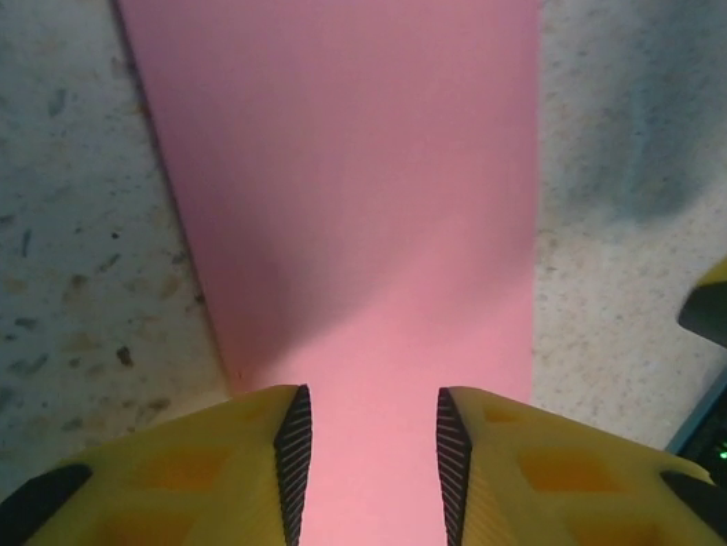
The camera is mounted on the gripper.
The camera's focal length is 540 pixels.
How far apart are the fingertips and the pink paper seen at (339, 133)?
The gap from the gripper tips to the pink paper seen at (339, 133) is around 5.0 centimeters.
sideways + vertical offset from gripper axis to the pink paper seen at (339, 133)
The sideways and vertical offset from the gripper's axis to the pink paper seen at (339, 133) is 0.7 centimeters left and 4.2 centimeters up.
